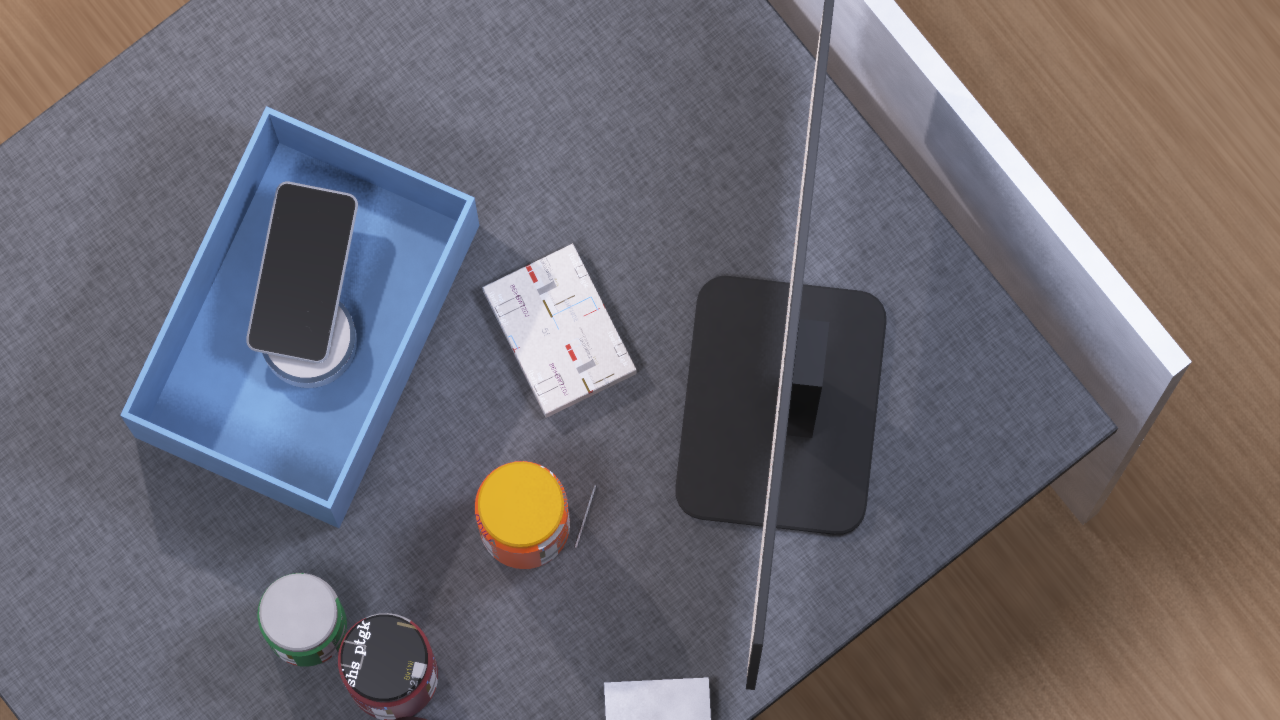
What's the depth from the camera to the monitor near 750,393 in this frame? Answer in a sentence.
It's about 14.3 ft away.

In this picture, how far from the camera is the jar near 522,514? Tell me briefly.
About 13.9 ft from the camera.

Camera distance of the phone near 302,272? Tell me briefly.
About 14.2 ft from the camera.

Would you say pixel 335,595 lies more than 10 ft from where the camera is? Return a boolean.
true

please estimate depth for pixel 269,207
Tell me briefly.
Close to 14.4 ft.

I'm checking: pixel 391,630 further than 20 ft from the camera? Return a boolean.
false

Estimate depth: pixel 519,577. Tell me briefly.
Close to 14.2 ft.

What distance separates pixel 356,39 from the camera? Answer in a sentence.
I'd estimate 14.5 ft.

